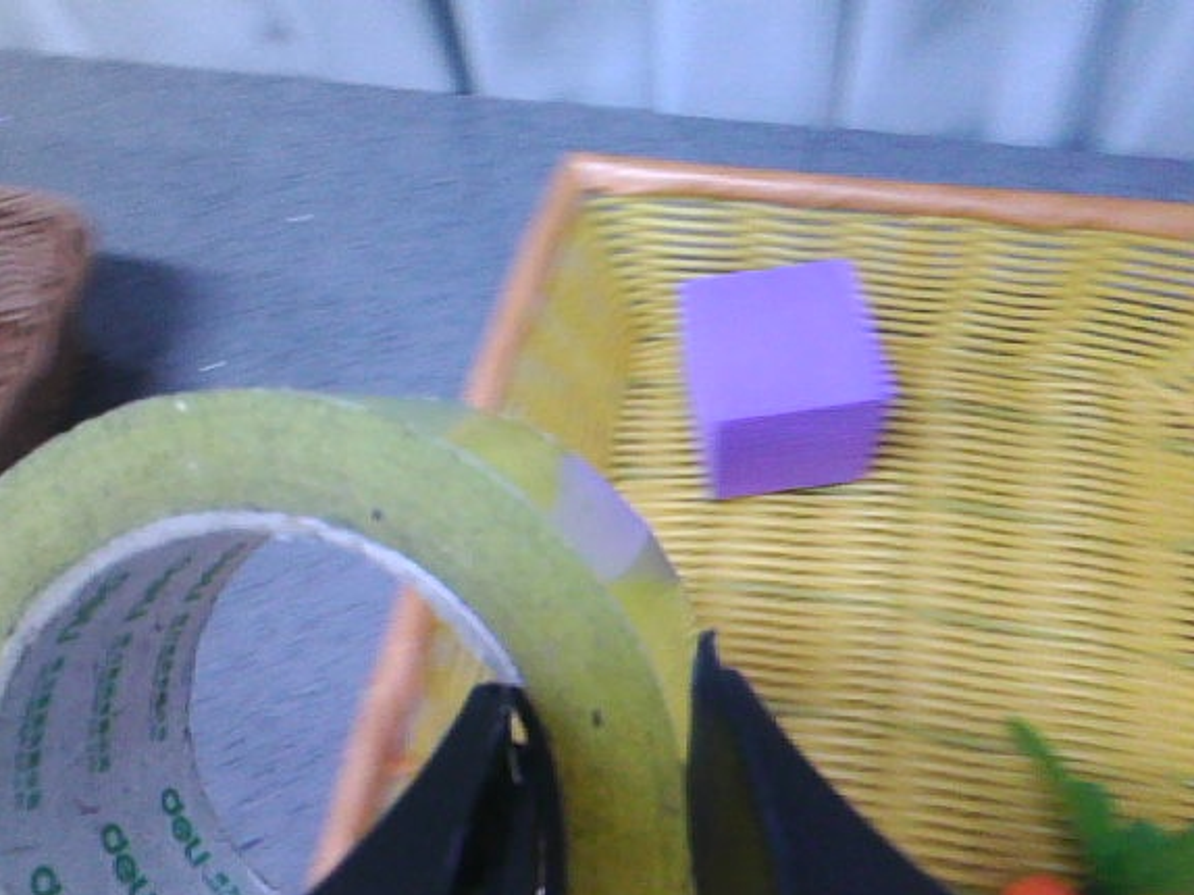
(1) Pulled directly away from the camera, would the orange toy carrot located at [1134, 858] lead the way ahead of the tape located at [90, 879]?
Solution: yes
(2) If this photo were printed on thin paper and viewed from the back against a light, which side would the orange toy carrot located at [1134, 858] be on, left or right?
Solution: left
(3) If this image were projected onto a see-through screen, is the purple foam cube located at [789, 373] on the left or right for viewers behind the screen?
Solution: left
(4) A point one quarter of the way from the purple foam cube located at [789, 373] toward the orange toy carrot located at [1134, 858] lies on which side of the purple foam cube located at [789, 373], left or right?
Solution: right
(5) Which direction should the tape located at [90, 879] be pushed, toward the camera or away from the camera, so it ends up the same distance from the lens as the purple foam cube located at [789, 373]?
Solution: away from the camera
